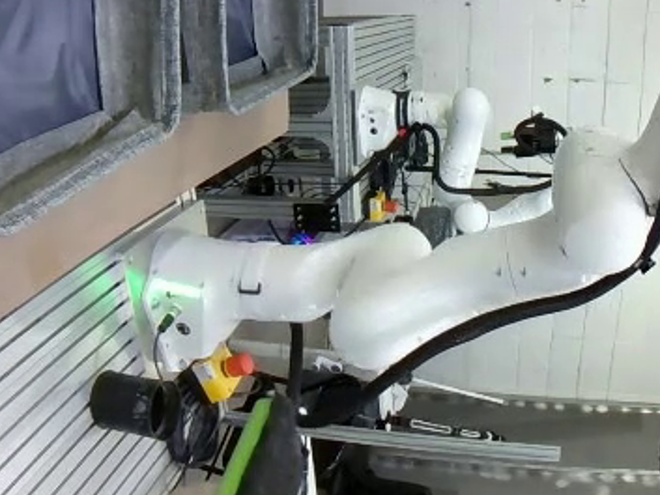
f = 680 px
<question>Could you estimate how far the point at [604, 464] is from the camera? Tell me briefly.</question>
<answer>The camera sees the point at [604, 464] at a depth of 3.617 metres.</answer>
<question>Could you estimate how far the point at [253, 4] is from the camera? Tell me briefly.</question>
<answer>The camera sees the point at [253, 4] at a depth of 0.900 metres.</answer>
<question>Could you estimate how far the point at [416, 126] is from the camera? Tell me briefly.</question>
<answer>The camera sees the point at [416, 126] at a depth of 2.009 metres.</answer>
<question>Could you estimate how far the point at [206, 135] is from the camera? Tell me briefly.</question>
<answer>The camera sees the point at [206, 135] at a depth of 0.838 metres.</answer>
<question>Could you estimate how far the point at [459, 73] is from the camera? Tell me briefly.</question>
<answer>The camera sees the point at [459, 73] at a depth of 3.514 metres.</answer>
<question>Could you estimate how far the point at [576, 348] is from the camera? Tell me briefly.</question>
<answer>The camera sees the point at [576, 348] at a depth of 3.880 metres.</answer>
